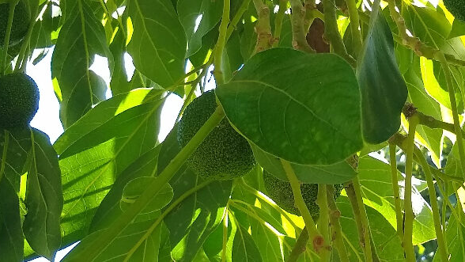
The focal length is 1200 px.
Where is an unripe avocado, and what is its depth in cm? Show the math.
Location: (216, 144)
Edge pixels: (189, 104), (237, 176)
Apparent size = √((237 − 189)² + (176 − 104)²) = 87 px
True size ≈ 7.2 cm
Distance = focal length × true size ÷ apparent size = 1200 × 7.2 ÷ 87 = 99.3 cm
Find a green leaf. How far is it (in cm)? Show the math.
Location: (296, 105)
Edge pixels: (221, 85), (361, 126)
Apparent size = √((361 − 221)² + (126 − 85)²) = 146 px
True size ≈ 9.5 cm
Distance = focal length × true size ÷ apparent size = 1200 × 9.5 ÷ 146 = 78.1 cm
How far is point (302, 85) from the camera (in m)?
0.784
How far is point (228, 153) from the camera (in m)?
0.977
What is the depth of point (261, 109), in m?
0.794
